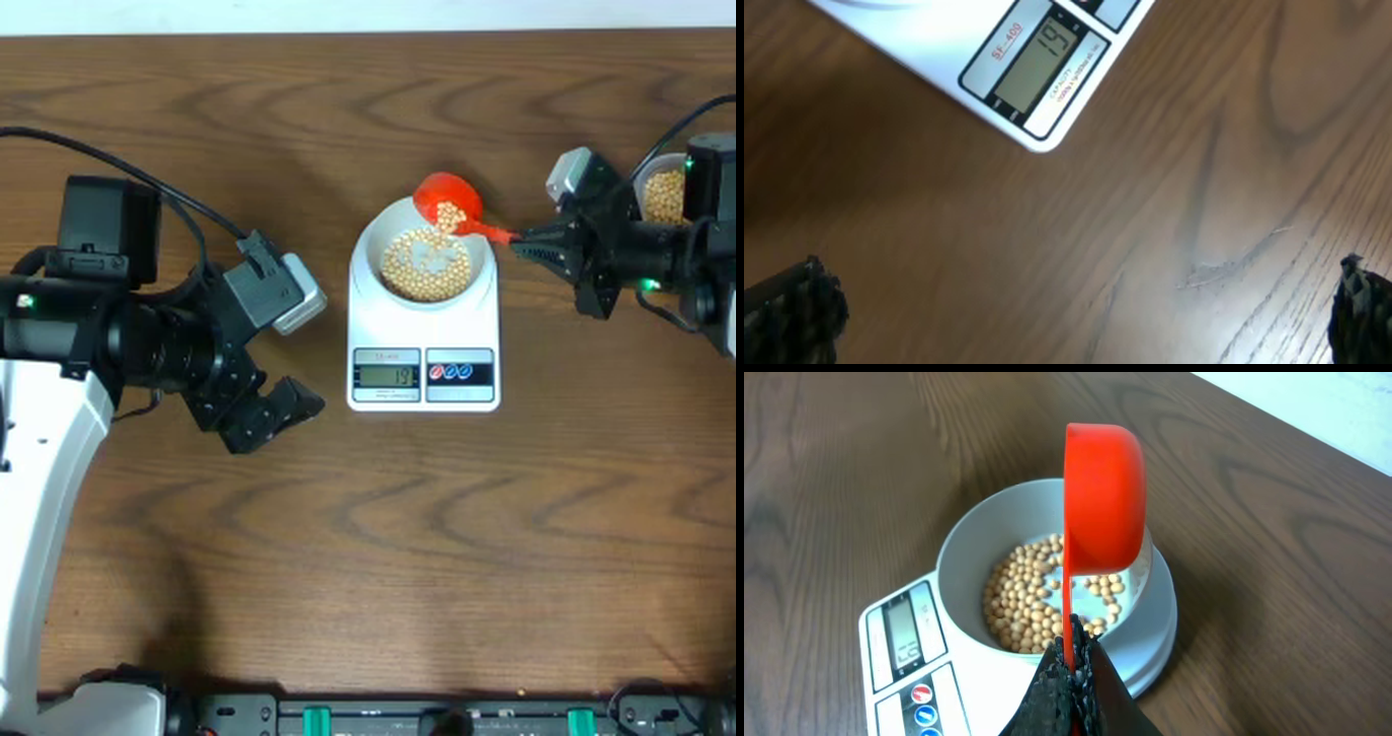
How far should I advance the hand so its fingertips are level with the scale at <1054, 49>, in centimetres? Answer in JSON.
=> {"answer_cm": 19.8}
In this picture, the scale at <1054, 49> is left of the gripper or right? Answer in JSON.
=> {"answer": "left"}
